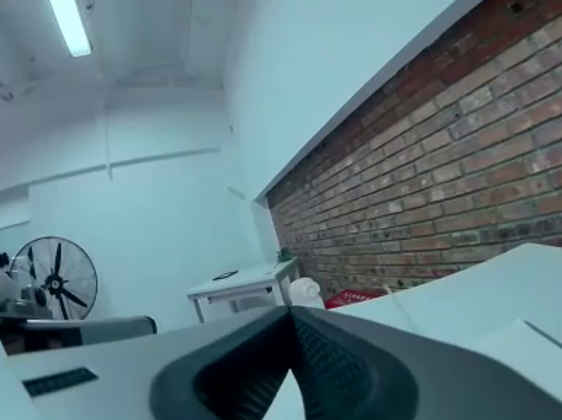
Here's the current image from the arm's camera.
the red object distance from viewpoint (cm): 116.4
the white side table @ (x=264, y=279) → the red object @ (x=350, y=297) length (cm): 55.1
